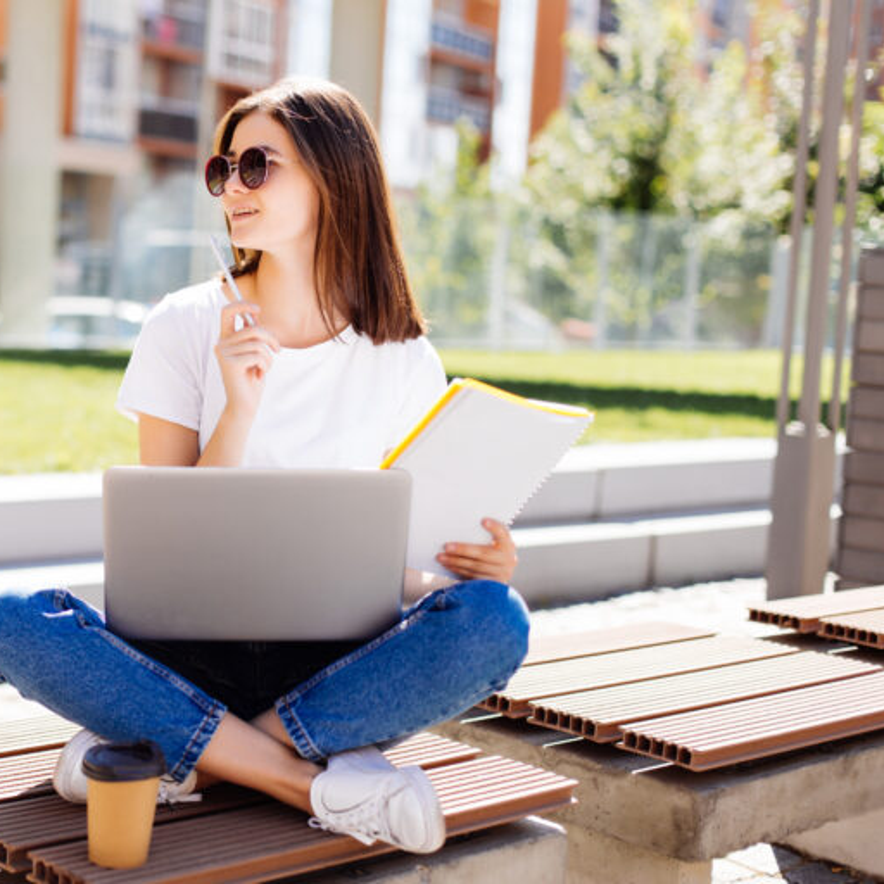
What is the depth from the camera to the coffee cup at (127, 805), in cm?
222.3
